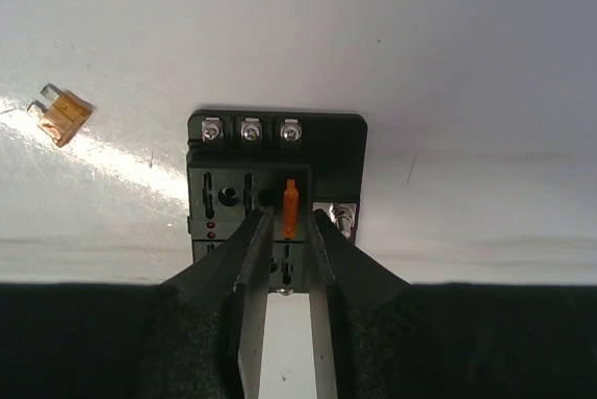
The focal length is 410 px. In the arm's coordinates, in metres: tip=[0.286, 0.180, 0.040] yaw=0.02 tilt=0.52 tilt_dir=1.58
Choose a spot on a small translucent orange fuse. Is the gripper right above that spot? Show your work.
Small translucent orange fuse: at (289, 208)
Where the gripper would land: (281, 210)
Gap right in the picture ≈ 0.004 m
Gap up in the picture ≈ 0.001 m
Picture right, in the arm's axes = (cos(yaw), sin(yaw)) = (cos(0.02), sin(0.02)) = (1.000, 0.020)
Picture up, in the arm's axes = (-sin(yaw), cos(yaw)) = (-0.020, 1.000)
Move = gap right × picture right + gap up × picture up = 0.004 × (1.000, 0.020) + 0.001 × (-0.020, 1.000) = (0.004, 0.001) m
Target = tip + move = (0.286, 0.180) + (0.004, 0.001) = (0.290, 0.181) m
Distance to move = √(0.004² + 0.001²) = 0.004 m
Lined up (within 0.02 m)? 0.004 < 0.02, so yes
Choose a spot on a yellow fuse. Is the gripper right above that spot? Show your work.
Yellow fuse: at (62, 118)
Where the gripper would land: (281, 210)
Gap right in the picture ≈ -0.084 m
Gap up in the picture ≈ 0.032 m
Picture right, in the arm's axes = (cos(yaw), sin(yaw)) = (cos(0.02), sin(0.02)) = (1.000, 0.020)
Picture up, in the arm's axes = (-sin(yaw), cos(yaw)) = (-0.020, 1.000)
Move = gap right × picture right + gap up × picture up = -0.084 × (1.000, 0.020) + 0.032 × (-0.020, 1.000) = (-0.085, 0.030) m
Target = tip + move = (0.286, 0.180) + (-0.085, 0.030) = (0.201, 0.210) m
Distance to move = √((-0.085)² + 0.030²) = 0.090 m
Lined up (within 0.02 m)? 0.090 ≥ 0.02, so no
